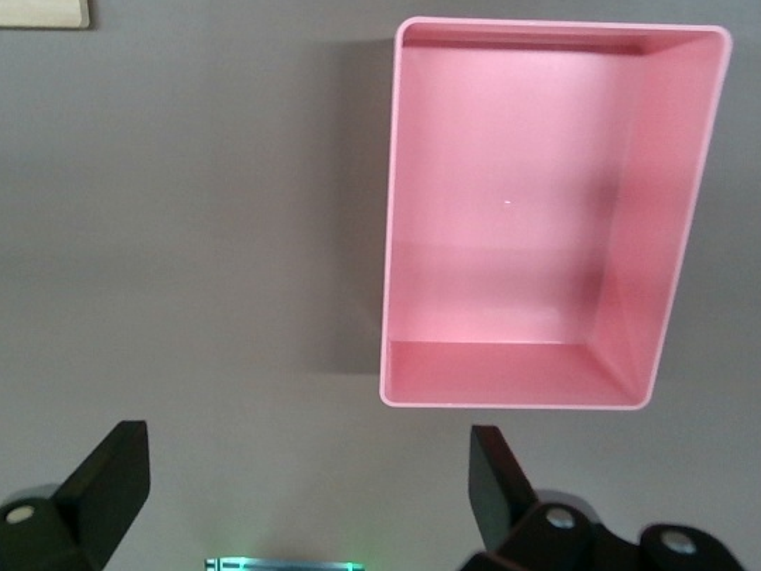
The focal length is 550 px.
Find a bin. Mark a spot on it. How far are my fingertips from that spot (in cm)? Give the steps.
Where the fingertips would meet: pixel (314, 434), depth: about 16.4 cm
Bin: pixel (667, 206), depth: about 45.3 cm
Forward = object depth - fingertip depth = 45.3 - 16.4 = 28.9 cm
Right of the fingertips: about 27.6 cm
Down from the fingertips: about -8.5 cm
Distance = sqrt(forward^2 + right^2 + down^2) = sqrt(28.9^2 + 27.6^2 + (-8.5)^2) = 40.9 cm
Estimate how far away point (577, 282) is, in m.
0.548
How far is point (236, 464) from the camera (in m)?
0.618
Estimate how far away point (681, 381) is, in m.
0.583
